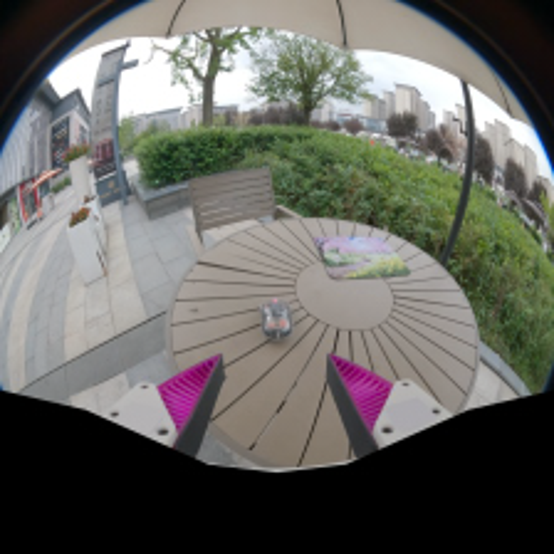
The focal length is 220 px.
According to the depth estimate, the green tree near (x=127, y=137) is 3483 millimetres from the camera.
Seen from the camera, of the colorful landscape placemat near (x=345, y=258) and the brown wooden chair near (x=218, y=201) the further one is the brown wooden chair.
